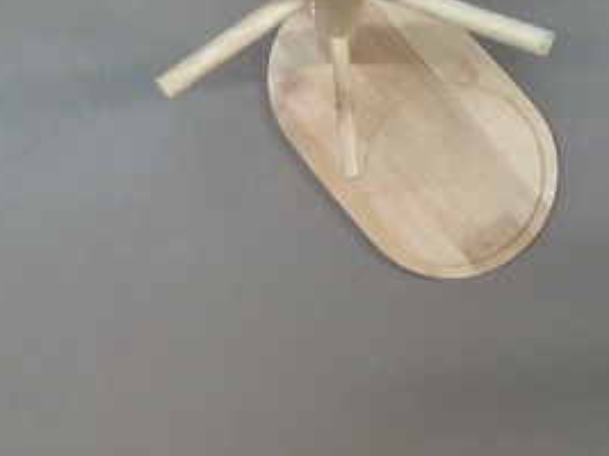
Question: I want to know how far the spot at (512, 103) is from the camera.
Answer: Roughly 594 millimeters from the viewpoint.

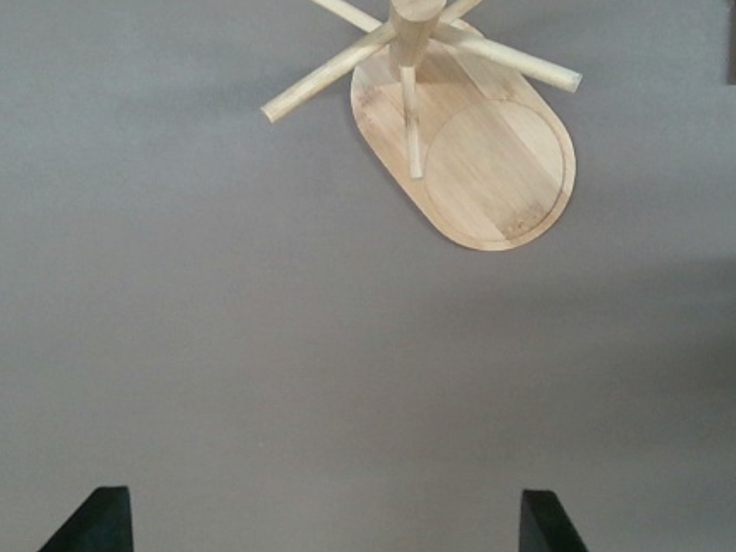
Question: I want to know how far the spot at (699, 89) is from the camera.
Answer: Roughly 558 millimeters from the viewpoint.

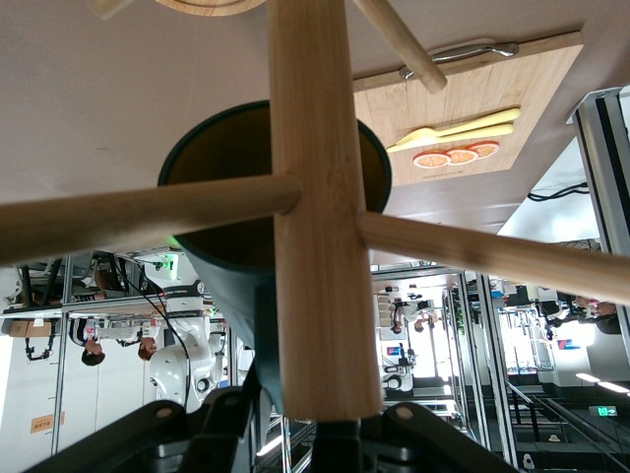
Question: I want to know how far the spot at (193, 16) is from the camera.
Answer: Roughly 328 millimeters from the viewpoint.

